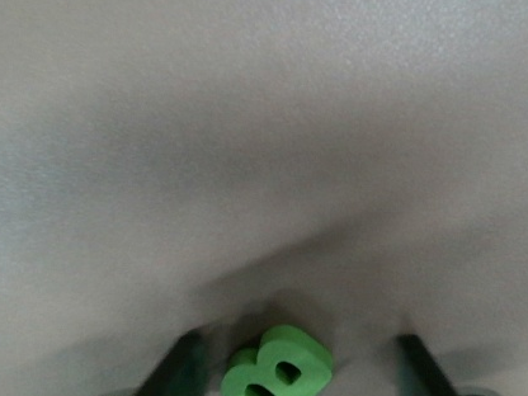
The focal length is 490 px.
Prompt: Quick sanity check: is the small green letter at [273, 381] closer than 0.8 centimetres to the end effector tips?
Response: no

